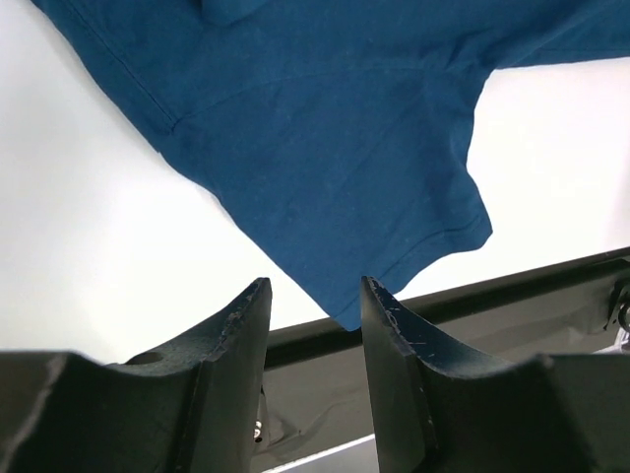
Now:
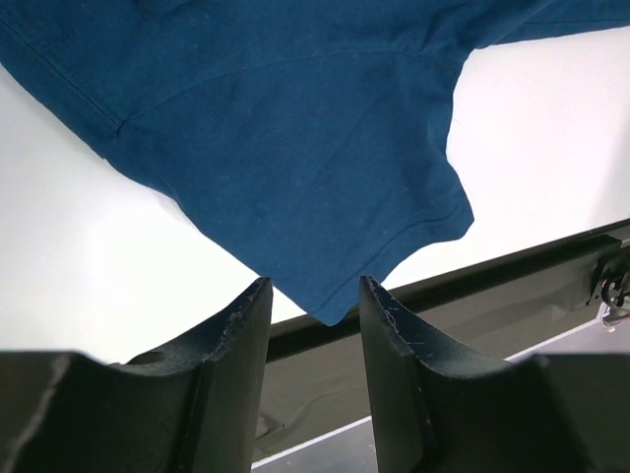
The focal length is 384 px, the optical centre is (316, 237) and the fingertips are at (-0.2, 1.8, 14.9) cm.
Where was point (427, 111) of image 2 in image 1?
[450, 125]
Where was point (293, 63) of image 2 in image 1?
[330, 75]
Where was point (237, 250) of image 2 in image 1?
[269, 248]
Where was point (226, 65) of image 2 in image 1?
[272, 74]
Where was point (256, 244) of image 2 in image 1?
[286, 243]
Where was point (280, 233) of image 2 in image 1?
[308, 233]
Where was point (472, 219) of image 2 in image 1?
[491, 230]
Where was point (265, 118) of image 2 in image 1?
[302, 124]
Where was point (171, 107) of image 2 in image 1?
[221, 109]
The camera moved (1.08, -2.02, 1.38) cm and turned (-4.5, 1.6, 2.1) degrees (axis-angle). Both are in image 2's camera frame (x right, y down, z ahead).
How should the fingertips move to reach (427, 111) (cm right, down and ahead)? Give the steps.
Match in image 1: (450, 125)
Lens distortion: small
Corrected for the turn = (450, 125) rotated by (4.5, -1.6, -2.1) degrees = (437, 88)
Parallax in y = 88 - 111 = -23 px
Pixels from centre = 88 - 237 = -149 px
Depth = (focal length * move down - pixels from centre * move ahead) / parallax = (384 * (-2.02) - (-149) * 1.38) / (-23) = (-775.68 - (-205.62)) / (-23) = -570.06 / (-23) = 24.8 cm
Right of the camera = (x - centre x) * depth / focal length = (427 - 316) * 24.8 / 384 = 7.2 cm
Down from the camera = (y - centre y) * depth / focal length = (111 - 237) * 24.8 / 384 = -8.1 cm
Offset = (right, down, depth) - fingertips = (7.2, -8.1, 24.8) - (-0.2, 1.8, 14.9) = (7.4, -9.9, 9.9) cm
Would the fingertips close on that exact spot? no
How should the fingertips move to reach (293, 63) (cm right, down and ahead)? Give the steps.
Match in image 1: (330, 75)
Lens distortion: small
Corrected for the turn = (330, 75) rotated by (4.5, -1.6, -2.1) degrees = (313, 38)
Parallax in y = 38 - 63 = -25 px
Pixels from centre = 38 - 237 = -199 px
Depth = (focal length * move down - pixels from centre * move ahead) / parallax = (384 * (-2.02) - (-199) * 1.38) / (-25) = (-775.68 - (-274.62)) / (-25) = -501.06 / (-25) = 20.0 cm
Right of the camera = (x - centre x) * depth / focal length = (293 - 316) * 20.0 / 384 = -1.2 cm
Down from the camera = (y - centre y) * depth / focal length = (63 - 237) * 20.0 / 384 = -9.1 cm
Offset = (right, down, depth) - fingertips = (-1.2, -9.1, 20.0) - (-0.2, 1.8, 14.9) = (-1.0, -10.9, 5.1) cm
Would the fingertips close on that exact spot? no
